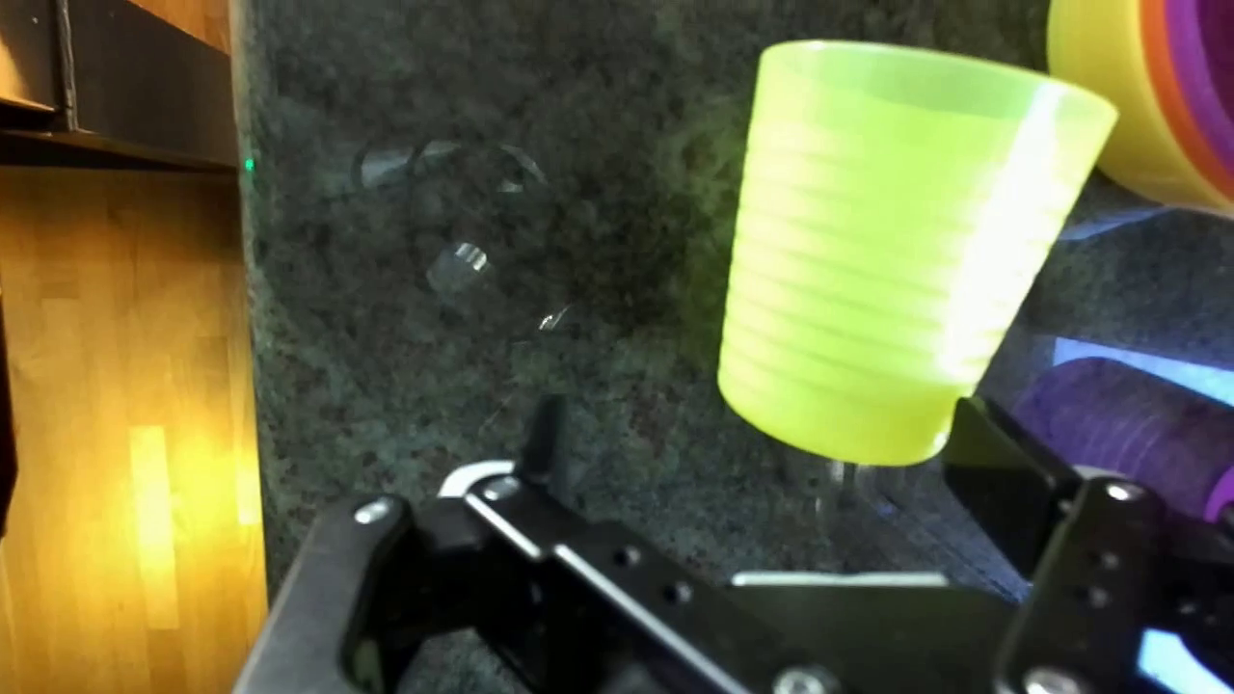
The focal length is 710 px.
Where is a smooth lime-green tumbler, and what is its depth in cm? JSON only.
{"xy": [923, 150], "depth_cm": 12.4}
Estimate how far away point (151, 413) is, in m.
1.088
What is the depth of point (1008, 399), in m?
0.218
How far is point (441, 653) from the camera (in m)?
0.214
